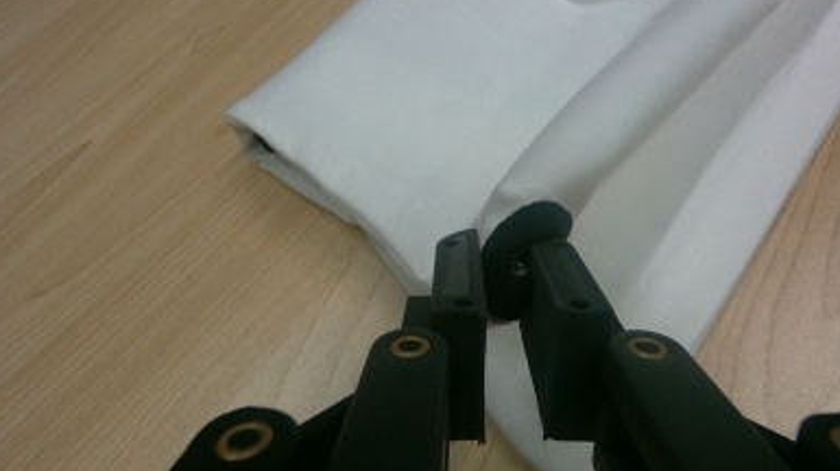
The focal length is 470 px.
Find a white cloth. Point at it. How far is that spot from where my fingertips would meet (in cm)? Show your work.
Where the fingertips would meet: at (496, 259), depth ~ 11.2 cm
White cloth: at (625, 94), depth ~ 14.4 cm
Ahead = object depth - fingertip depth = 14.4 - 11.2 = 3.2 cm
Right of the fingertips ~ 4.2 cm
Down from the fingertips ~ -4.8 cm
Total distance = sqrt(ahead**2 + right**2 + down**2) = sqrt(3.2**2 + 4.2**2 + (-4.8)**2) = 7.1 cm
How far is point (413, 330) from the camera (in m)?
0.073
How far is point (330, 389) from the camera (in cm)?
14.3
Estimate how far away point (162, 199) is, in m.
0.189
